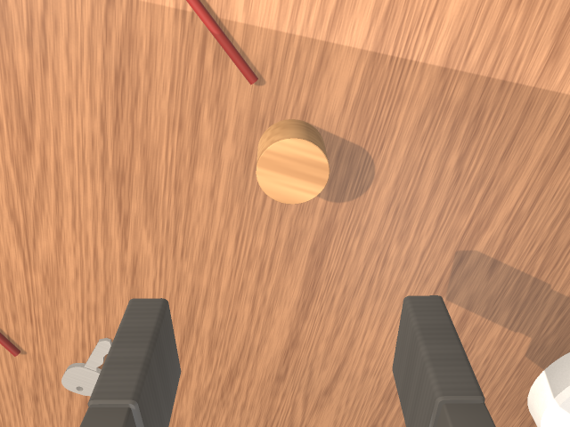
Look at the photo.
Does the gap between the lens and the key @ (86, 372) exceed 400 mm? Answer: nope
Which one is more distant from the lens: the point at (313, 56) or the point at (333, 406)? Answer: the point at (333, 406)
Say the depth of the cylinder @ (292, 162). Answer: approximately 184 mm
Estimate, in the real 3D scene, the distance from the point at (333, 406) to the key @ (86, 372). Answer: approximately 149 mm
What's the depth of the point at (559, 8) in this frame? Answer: approximately 176 mm
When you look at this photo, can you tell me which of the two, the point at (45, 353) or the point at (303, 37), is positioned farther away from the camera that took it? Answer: the point at (45, 353)
